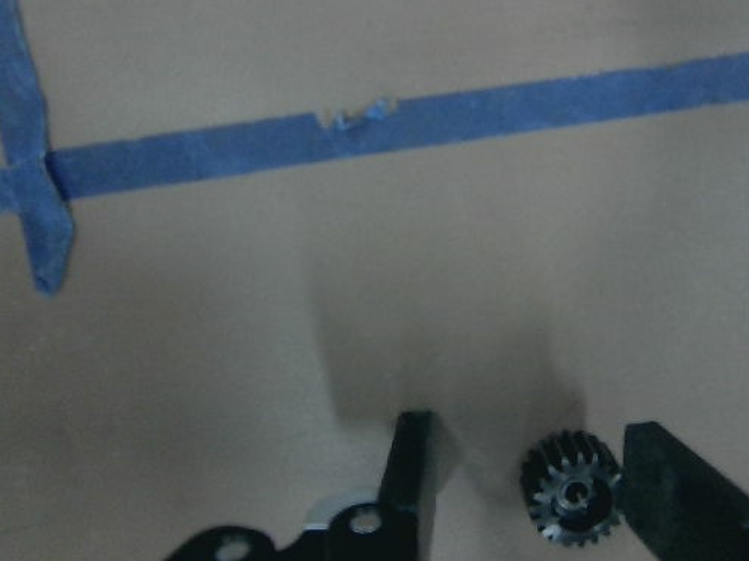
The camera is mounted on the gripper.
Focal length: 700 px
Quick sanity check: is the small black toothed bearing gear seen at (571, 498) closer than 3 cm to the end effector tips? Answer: Yes
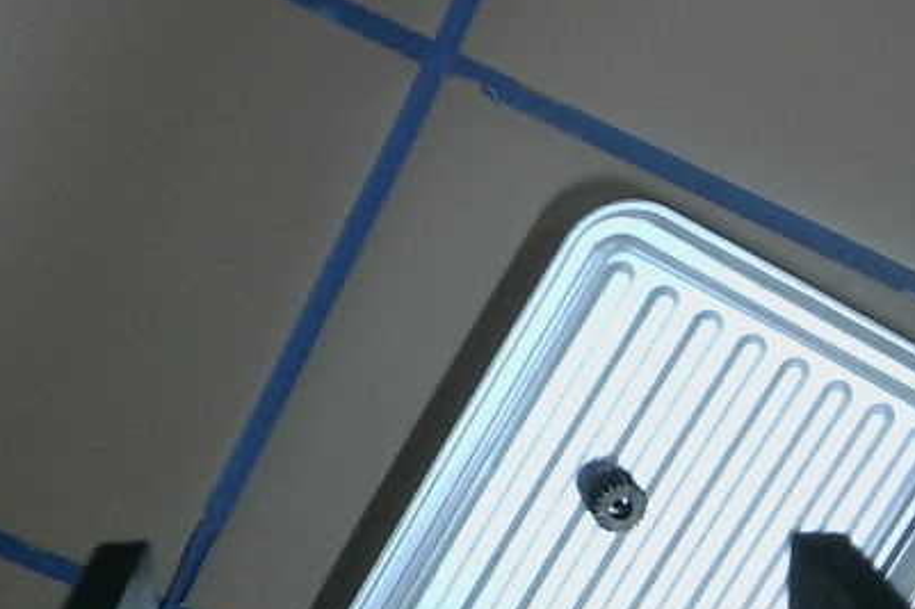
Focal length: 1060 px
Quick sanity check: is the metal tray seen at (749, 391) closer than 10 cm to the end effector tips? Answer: No
